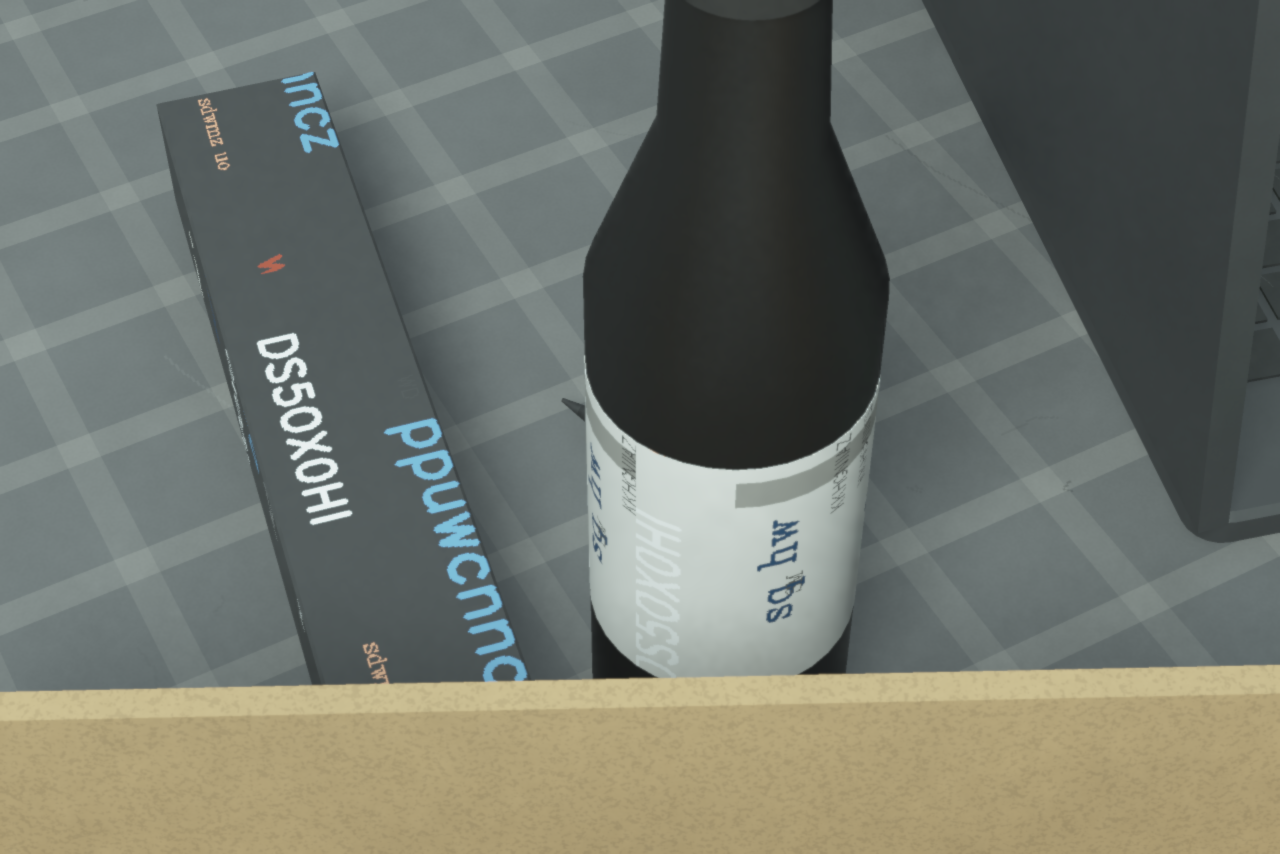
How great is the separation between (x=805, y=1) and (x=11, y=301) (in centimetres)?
32.5

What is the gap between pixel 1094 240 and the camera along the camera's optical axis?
611 mm

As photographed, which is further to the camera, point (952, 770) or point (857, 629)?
point (857, 629)

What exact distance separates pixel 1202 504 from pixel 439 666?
19.2cm

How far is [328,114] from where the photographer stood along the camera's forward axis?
25.39 inches

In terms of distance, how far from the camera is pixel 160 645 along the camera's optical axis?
57.4 cm

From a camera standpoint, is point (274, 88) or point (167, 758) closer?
point (167, 758)

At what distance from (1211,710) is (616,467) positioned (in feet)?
0.416

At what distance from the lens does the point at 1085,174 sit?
604 millimetres

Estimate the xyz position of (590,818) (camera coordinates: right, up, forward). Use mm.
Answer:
(-9, -74, 446)

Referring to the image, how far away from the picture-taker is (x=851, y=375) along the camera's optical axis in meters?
0.454

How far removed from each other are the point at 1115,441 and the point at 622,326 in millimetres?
213

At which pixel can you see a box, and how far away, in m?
(331, 397), 0.577 m

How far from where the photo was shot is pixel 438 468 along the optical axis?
562 mm

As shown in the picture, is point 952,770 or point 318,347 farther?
point 318,347

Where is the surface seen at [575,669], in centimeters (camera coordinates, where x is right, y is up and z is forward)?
(-1.6, -5.8, 57.0)

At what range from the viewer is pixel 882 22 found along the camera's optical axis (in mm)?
729

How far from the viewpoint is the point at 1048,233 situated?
0.655m
